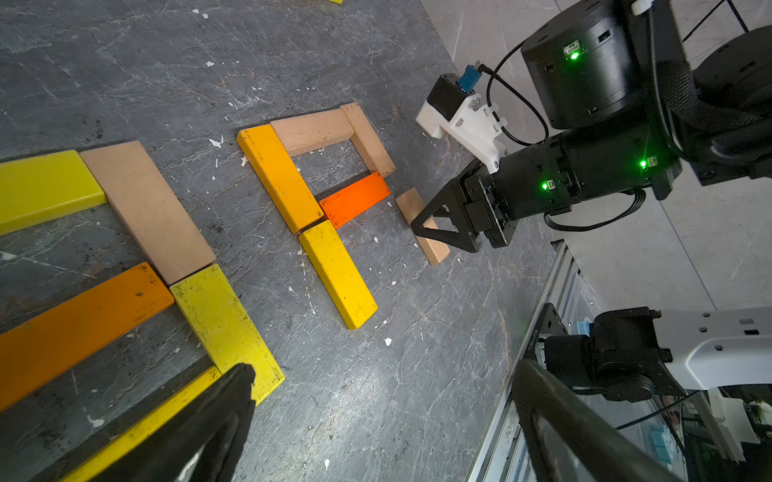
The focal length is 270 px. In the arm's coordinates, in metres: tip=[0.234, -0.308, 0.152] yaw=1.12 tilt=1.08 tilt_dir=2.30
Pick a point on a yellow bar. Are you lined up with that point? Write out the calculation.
Yellow bar: pixel (207, 300)
Spot straight below the gripper: (280, 382)
Error right in the image: about -0.054 m
Error up in the image: about 0.044 m
Image right, in the arm's axes = (cos(yaw), sin(yaw)) = (cos(1.12), sin(1.12)) = (0.436, 0.900)
Image up, in the arm's axes = (-sin(yaw), cos(yaw)) = (-0.900, 0.436)
Move = error right * image right + error up * image up = -0.054 * (0.436, 0.900) + 0.044 * (-0.900, 0.436) = (-0.063, -0.029) m
New position = tip + move = (0.234, -0.308) + (-0.063, -0.029) = (0.171, -0.337) m
Distance to move = sqrt((-0.063)^2 + (-0.029)^2) = 0.069 m
Lined up (within 0.02 m)? 0.069 >= 0.02, so no
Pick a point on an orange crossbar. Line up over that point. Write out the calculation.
Orange crossbar: pixel (368, 191)
Spot straight below the gripper: (280, 382)
Error right in the image: about 0.062 m
Error up in the image: about 0.169 m
Image right, in the arm's axes = (cos(yaw), sin(yaw)) = (cos(1.12), sin(1.12)) = (0.436, 0.900)
Image up, in the arm's axes = (-sin(yaw), cos(yaw)) = (-0.900, 0.436)
Move = error right * image right + error up * image up = 0.062 * (0.436, 0.900) + 0.169 * (-0.900, 0.436) = (-0.125, 0.129) m
New position = tip + move = (0.234, -0.308) + (-0.125, 0.129) = (0.109, -0.179) m
Distance to move = sqrt((-0.125)^2 + 0.129^2) = 0.180 m
Lined up before the move (within 0.02 m)? 0.180 >= 0.02, so no
